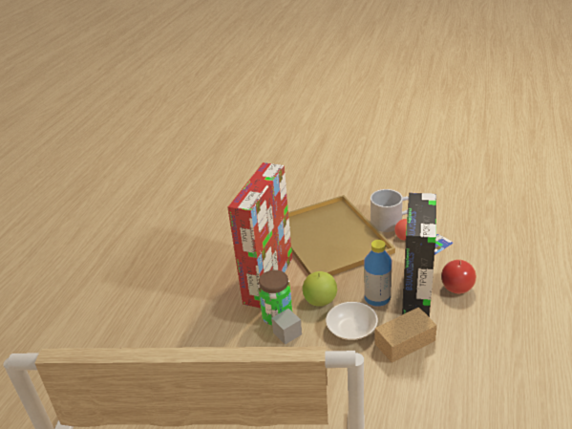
The tray located at column 332, row 236 has a depth from the camera of 1.64 m.
Of the mug located at column 387, row 214 and pixel column 355, row 395, the one with the larger depth is the mug located at column 387, row 214.
From where the picture was taken, the bottle located at column 377, row 275 is about 1.36 m away.
The box located at column 419, row 252 lies at roughly 1.27 m from the camera.
The estimated depth of pixel column 118, row 97 from the camera is 2.45 m.
Weighing pixel column 103, row 97 against pixel column 358, row 258 for camera distance, the nearer is pixel column 358, row 258.
The distance between the lens and pixel column 298, row 392 is 1.01 m.
From the viewpoint of this photo, pixel column 358, row 214 is 1.70 m away.
